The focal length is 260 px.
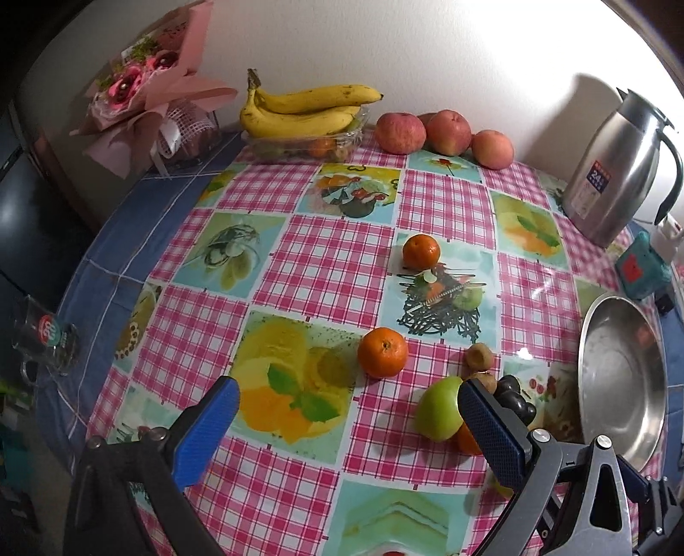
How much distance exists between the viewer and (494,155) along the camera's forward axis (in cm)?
31.9

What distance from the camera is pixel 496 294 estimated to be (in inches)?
9.56

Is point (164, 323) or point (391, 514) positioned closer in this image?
point (391, 514)

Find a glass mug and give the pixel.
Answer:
[43, 337]

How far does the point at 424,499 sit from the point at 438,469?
0.029m

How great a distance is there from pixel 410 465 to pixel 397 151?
1.328 feet

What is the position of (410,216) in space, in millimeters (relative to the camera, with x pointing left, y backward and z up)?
(-76, -294, 101)

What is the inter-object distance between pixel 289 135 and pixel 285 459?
0.387 metres

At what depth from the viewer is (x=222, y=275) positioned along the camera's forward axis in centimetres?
26.9

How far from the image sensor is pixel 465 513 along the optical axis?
15.0 cm

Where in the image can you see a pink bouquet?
(145, 86)

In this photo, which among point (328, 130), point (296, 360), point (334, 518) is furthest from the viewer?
point (328, 130)

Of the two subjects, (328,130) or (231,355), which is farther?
(328,130)

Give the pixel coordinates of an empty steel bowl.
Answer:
[619,377]

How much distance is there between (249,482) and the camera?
0.557 ft

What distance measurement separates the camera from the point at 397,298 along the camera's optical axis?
247mm

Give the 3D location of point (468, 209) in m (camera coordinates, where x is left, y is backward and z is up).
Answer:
(-0.155, -0.296, 0.117)

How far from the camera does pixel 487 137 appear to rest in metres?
0.310

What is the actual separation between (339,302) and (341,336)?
3.4 cm

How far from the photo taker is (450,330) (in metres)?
0.229

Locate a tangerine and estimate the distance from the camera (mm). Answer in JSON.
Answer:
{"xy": [382, 352], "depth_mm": 191}
